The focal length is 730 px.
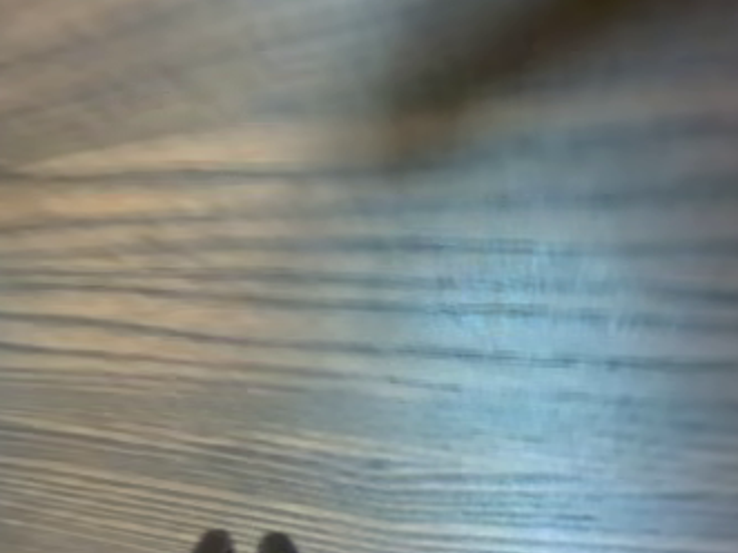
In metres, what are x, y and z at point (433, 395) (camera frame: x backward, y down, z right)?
(-0.135, 0.022, 0.011)

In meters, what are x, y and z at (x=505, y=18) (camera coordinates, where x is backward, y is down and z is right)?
(-0.097, -0.032, 0.016)

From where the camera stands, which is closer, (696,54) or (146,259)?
(696,54)

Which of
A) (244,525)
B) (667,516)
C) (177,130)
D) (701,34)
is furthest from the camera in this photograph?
(244,525)

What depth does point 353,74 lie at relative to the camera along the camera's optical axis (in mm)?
105

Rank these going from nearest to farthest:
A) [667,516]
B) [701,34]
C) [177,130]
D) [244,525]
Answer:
[701,34]
[177,130]
[667,516]
[244,525]

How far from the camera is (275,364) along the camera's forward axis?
141 millimetres

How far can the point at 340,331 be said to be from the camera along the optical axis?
13.2 cm

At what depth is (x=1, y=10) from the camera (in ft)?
0.363

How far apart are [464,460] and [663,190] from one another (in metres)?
0.064

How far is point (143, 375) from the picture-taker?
15.3 centimetres

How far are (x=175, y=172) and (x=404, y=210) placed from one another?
39 millimetres

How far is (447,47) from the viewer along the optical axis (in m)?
0.100

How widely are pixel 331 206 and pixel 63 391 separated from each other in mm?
90

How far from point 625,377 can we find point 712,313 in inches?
0.66

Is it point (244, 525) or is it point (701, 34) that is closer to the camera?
point (701, 34)

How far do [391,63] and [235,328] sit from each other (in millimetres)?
60

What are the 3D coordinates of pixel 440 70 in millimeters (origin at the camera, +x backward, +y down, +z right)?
(-102, -28, 9)

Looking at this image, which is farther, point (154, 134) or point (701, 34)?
point (154, 134)

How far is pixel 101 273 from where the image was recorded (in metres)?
0.138

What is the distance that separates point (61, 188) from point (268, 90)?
0.048m

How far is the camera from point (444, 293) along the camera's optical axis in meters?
0.122

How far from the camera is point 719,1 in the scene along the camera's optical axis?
0.091 meters
